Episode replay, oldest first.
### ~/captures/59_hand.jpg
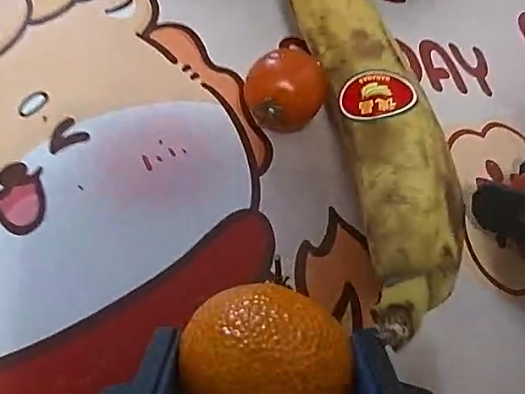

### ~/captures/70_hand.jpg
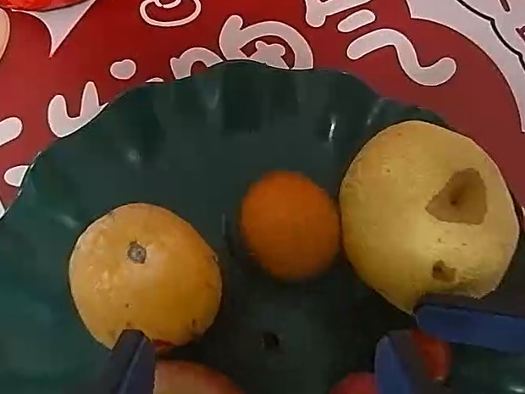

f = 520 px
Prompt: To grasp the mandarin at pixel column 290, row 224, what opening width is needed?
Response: 3.6 cm

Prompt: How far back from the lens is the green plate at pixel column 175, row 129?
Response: 21.6 cm

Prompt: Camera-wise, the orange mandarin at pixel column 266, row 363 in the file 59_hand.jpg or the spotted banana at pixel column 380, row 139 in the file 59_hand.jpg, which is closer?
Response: The orange mandarin

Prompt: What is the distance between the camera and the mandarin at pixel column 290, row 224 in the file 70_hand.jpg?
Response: 17.9 cm

